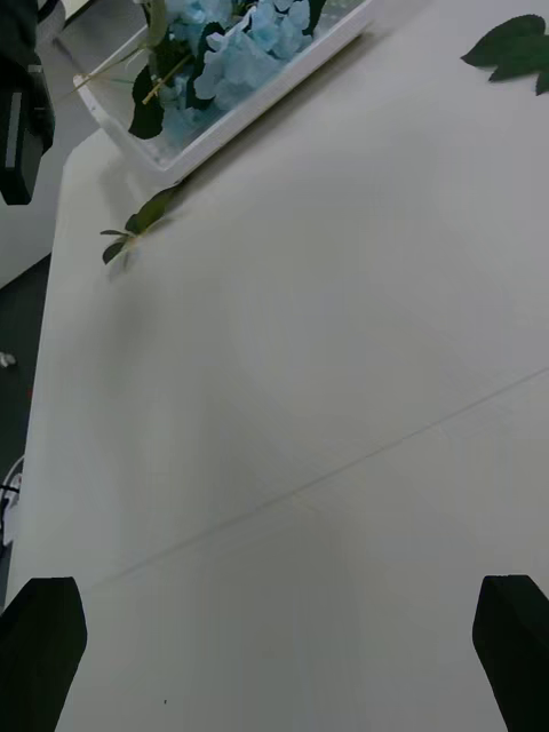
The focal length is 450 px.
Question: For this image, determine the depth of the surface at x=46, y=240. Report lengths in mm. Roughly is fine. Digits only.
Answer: 2457

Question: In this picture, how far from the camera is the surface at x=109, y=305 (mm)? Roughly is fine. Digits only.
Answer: 514

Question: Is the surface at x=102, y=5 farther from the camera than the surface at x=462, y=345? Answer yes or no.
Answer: Yes.

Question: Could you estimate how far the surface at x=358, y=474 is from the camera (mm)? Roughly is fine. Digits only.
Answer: 270

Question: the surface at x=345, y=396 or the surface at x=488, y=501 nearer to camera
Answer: surface at x=488, y=501

